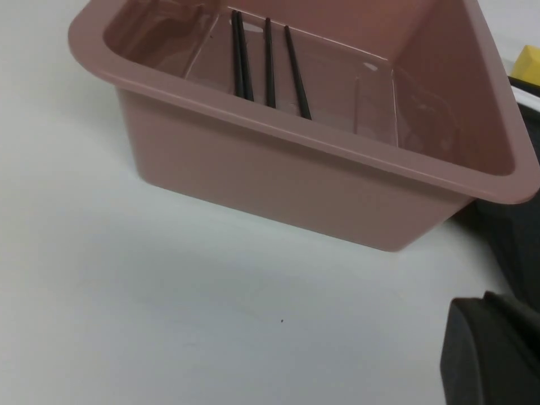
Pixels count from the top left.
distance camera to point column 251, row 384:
224 millimeters.
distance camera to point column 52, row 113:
310 millimeters.
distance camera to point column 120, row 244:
257 millimeters.
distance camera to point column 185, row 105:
207 millimeters.
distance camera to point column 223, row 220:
287 millimeters.
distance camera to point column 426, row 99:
367 millimeters.
